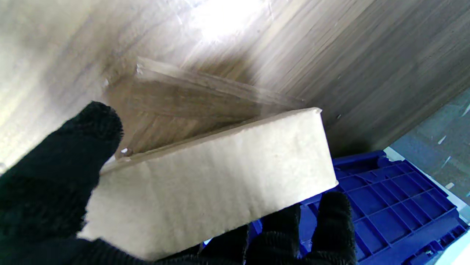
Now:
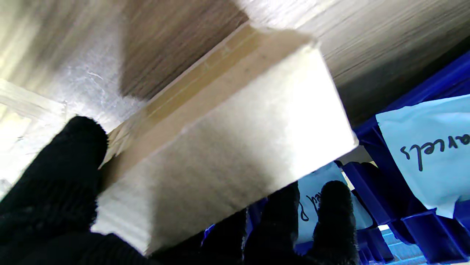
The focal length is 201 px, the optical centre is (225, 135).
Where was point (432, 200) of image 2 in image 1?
out of view
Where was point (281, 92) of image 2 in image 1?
moved
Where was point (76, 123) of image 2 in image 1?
on the gripper
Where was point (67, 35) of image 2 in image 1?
out of view
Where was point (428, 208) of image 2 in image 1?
out of view
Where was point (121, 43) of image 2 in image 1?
out of view
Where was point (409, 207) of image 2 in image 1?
out of view
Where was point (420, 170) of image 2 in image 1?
out of view
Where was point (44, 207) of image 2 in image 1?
on the gripper
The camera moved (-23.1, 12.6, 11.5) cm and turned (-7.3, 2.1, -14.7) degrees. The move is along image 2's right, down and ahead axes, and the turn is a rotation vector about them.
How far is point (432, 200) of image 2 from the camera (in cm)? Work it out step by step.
Same point in image 1: out of view, so can't triangulate
Depth ≈ 16.6 cm
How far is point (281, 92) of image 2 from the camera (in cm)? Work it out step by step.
Same point in image 1: it moved, so can't triangulate
Depth ≈ 6.3 cm
